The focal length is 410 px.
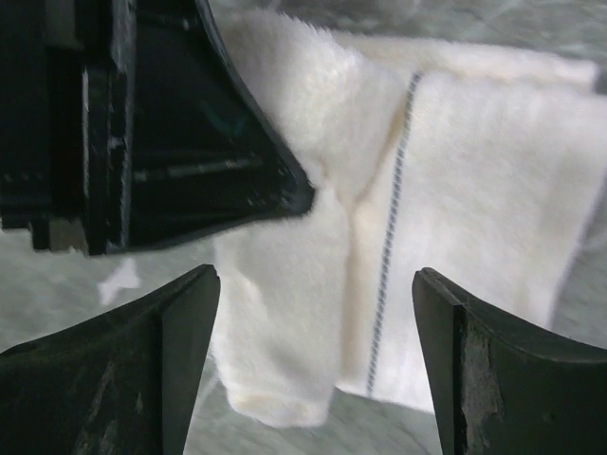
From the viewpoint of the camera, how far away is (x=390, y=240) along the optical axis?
0.177m

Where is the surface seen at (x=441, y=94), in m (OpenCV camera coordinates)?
(0.052, -0.050, 0.152)

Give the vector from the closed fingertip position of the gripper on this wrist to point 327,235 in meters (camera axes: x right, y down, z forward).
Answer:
(0.006, -0.015, 0.022)

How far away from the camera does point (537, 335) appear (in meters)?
0.079

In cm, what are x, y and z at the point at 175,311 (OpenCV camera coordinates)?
(-3.4, 2.2, 11.2)

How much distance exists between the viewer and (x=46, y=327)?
0.876ft

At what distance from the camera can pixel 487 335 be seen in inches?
3.11

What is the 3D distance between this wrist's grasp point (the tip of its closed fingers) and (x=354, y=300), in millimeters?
47

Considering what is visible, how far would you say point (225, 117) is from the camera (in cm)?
12.6

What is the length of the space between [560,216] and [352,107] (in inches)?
3.60

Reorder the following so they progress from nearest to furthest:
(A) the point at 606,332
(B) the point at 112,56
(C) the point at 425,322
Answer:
(B) the point at 112,56
(C) the point at 425,322
(A) the point at 606,332

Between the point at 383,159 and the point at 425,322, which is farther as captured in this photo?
the point at 383,159

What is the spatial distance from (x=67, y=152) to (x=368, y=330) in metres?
0.140

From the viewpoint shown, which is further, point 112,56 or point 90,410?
point 112,56

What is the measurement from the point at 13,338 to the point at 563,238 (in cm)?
32.1

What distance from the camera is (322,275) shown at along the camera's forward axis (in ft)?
0.568

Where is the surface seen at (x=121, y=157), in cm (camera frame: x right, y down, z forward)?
(-4.4, -1.7, 10.3)

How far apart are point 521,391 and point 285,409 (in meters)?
0.137

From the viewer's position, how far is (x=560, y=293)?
17.7 cm

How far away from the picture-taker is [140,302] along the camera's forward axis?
0.108m

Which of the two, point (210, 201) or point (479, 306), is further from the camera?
point (210, 201)

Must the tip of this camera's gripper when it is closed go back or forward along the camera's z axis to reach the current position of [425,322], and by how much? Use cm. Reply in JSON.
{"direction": "back", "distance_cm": 2.3}

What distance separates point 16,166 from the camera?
0.094 meters

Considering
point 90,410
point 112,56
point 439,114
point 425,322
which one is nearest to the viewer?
point 90,410

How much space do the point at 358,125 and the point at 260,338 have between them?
96 mm

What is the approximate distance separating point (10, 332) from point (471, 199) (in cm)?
29.2

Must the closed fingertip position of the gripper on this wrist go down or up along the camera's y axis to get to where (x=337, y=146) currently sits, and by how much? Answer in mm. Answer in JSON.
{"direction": "up", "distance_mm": 48}
